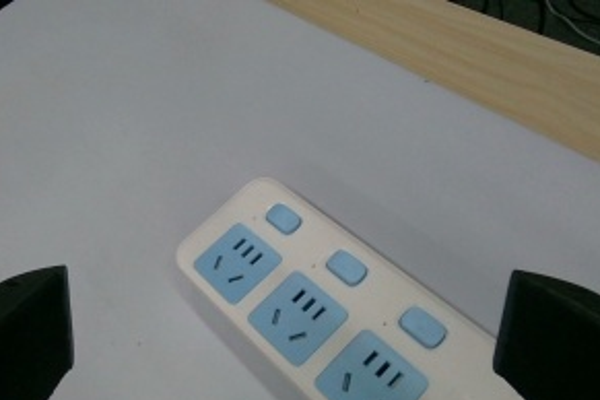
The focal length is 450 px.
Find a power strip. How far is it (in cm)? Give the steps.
Pixel: (347, 341)
Edge pixels: (301, 393), (414, 278)
Size in the image = sqrt((414 - 301)^2 + (393 - 278)^2) = 161 px
Physical size: about 7.1 cm
Depth = focal length * physical size / size in the image = 450 * 7.1 / 161 = 19.8 cm
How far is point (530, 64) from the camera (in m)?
0.302
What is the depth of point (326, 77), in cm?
30.9
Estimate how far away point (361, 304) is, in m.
0.199
